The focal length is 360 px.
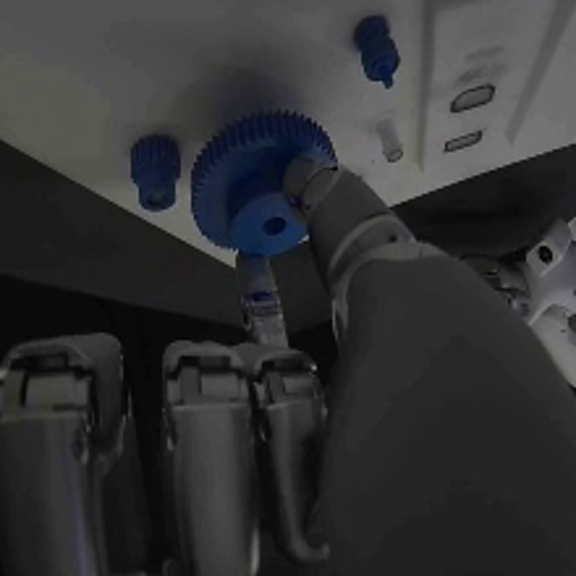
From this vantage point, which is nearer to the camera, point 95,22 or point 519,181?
point 95,22

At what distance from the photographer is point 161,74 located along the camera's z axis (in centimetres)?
11.4

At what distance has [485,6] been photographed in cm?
10.2

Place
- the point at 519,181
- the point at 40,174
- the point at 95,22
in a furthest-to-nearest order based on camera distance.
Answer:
the point at 519,181, the point at 40,174, the point at 95,22

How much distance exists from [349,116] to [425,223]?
0.668 ft

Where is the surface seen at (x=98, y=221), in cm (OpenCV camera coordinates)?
(-10.8, -3.1, 18.5)

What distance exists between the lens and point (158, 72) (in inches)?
4.44

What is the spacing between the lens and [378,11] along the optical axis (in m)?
0.110

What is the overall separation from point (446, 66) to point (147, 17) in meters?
0.117

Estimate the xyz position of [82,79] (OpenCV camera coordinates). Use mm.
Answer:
(-72, -57, 104)

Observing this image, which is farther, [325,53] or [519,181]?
[519,181]

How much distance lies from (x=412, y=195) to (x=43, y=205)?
24.6cm

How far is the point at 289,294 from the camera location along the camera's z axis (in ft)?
1.456

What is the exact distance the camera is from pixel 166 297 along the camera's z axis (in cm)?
32.8

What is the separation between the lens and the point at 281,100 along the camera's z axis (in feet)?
0.467

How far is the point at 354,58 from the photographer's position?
0.423 ft

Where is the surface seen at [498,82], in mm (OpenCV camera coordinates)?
(101, -84, 142)

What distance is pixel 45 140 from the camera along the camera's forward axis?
0.392ft

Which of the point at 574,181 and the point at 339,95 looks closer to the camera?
the point at 339,95

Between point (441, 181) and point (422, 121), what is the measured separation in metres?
0.089

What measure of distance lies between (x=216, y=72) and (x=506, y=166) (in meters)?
0.246

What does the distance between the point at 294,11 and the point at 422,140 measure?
0.345 ft

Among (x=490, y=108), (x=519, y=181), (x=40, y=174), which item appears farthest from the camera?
(x=519, y=181)
